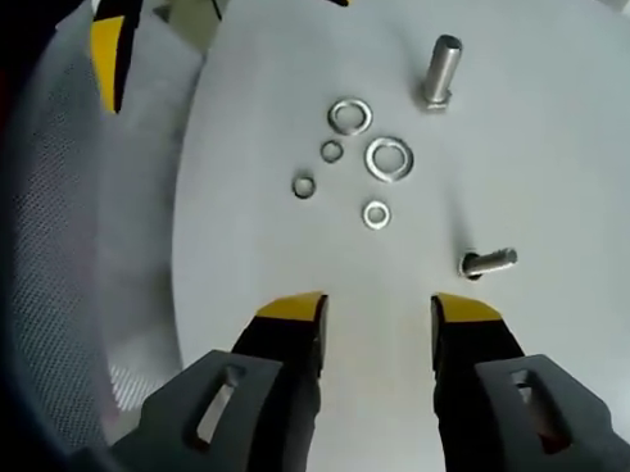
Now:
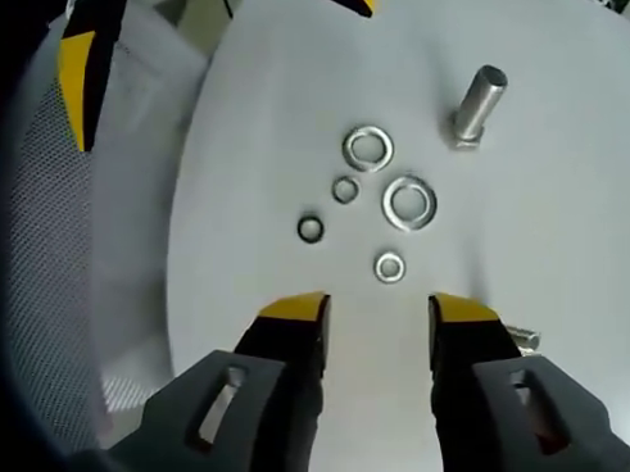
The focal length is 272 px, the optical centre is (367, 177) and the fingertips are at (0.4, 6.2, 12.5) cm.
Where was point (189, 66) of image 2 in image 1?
[186, 61]
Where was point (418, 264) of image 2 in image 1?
[402, 210]
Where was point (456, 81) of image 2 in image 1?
[422, 54]
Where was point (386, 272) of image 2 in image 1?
[373, 218]
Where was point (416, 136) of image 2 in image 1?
[391, 103]
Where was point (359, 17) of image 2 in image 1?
[338, 7]
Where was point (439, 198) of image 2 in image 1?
[415, 153]
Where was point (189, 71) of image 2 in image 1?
[186, 66]
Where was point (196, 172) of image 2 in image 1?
[198, 156]
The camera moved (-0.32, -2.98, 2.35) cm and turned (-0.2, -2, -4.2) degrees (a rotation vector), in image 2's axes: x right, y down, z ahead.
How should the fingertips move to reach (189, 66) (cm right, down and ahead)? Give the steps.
In image 1: (186, 61)
Lens distortion: too large to triangulate
Depth by eye ≈ 21.1 cm
Right of the camera ≈ -17.8 cm
Down from the camera ≈ -11.1 cm
From the fingertips = (right, down, depth) - fingertips = (-17.8, -11.1, 21.1) - (0.4, 6.2, 12.5) = (-18.2, -17.3, 8.6) cm
Between the fingers? no
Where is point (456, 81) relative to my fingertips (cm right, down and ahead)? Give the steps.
In image 1: (422, 54)
Lens distortion: too large to triangulate
Depth by eye ≈ 21.7 cm
Right of the camera ≈ 7.7 cm
Down from the camera ≈ -8.3 cm
From the fingertips = (right, down, depth) - fingertips = (7.7, -8.3, 21.7) - (0.4, 6.2, 12.5) = (7.3, -14.5, 9.2) cm
Between the fingers? no
